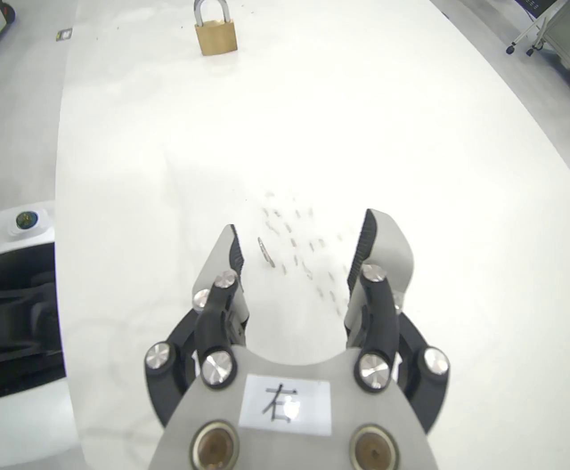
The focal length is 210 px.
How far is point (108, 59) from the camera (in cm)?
24.1
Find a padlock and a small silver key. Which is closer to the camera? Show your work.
Padlock: pixel (216, 31), depth ≈ 23.4 cm
Small silver key: pixel (265, 251), depth ≈ 17.9 cm
Depths: 17.9 < 23.4
Closer to the camera: small silver key
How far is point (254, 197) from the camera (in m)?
0.195
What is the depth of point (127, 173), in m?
0.193
